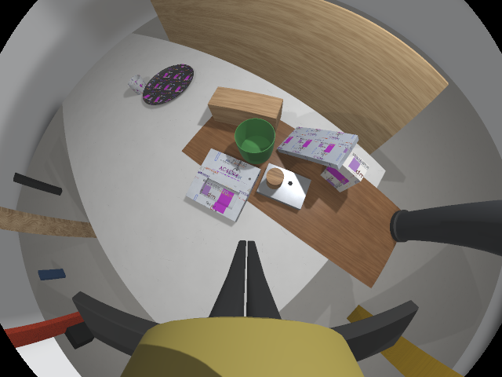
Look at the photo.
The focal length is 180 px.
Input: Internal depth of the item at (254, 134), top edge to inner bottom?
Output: 7 centimeters
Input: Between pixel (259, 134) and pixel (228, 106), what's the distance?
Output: 11 centimeters
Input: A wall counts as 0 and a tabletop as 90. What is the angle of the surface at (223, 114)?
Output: 0°
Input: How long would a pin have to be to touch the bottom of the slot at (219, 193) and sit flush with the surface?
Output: 1 centimeter
